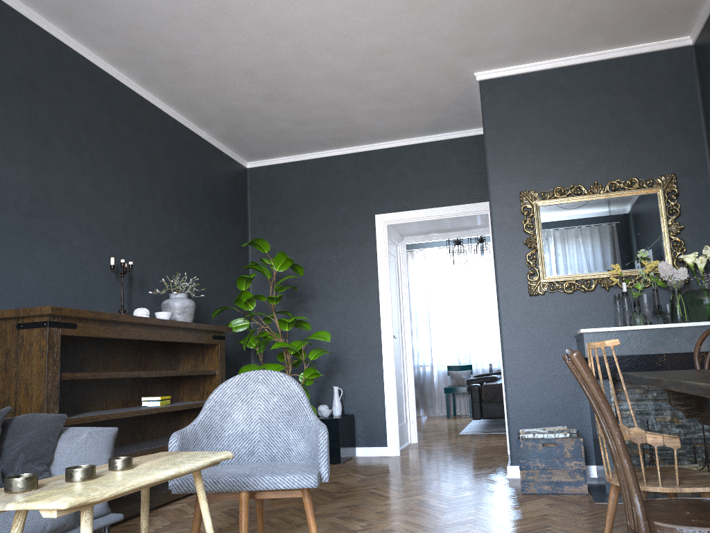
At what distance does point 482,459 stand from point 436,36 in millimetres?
3352

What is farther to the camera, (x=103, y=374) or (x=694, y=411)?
(x=103, y=374)

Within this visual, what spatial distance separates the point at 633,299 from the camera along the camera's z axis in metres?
4.17

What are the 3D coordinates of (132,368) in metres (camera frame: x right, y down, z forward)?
(-1.54, 0.63, 4.25)

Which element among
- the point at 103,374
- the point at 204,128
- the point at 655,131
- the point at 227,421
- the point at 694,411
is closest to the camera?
the point at 694,411

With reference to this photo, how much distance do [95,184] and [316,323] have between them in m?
2.59

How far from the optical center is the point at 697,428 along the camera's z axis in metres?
3.98

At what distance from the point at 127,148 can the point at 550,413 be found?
3.57 meters

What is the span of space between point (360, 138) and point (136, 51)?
92.5 inches

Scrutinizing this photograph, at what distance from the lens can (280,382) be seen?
2.79 meters

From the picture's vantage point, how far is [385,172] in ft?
19.9

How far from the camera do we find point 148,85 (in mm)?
4673

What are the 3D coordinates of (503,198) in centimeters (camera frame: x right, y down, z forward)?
(110, -58, 457)

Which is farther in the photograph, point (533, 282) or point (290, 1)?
point (533, 282)

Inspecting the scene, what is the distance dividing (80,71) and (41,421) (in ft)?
8.31

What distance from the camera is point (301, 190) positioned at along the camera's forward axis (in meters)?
6.28

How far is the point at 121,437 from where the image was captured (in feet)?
13.4

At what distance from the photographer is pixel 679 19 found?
4.10m

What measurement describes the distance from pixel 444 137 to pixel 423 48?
1662 mm

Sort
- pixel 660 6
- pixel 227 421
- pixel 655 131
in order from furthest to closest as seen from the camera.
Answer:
1. pixel 655 131
2. pixel 660 6
3. pixel 227 421

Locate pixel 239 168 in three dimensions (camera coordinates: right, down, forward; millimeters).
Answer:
(-1183, -1099, 6300)

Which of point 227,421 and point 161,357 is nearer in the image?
point 227,421

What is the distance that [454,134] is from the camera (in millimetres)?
5904
